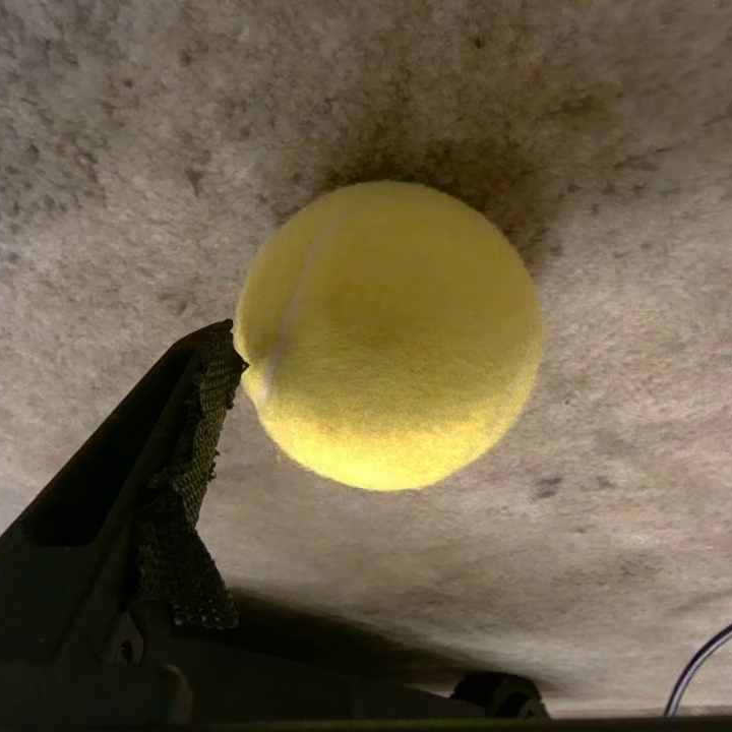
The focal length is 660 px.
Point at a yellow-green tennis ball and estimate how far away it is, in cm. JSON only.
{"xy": [389, 308], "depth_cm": 12.0}
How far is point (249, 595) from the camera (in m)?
0.45
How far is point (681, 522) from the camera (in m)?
0.29
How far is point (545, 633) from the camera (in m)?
0.48
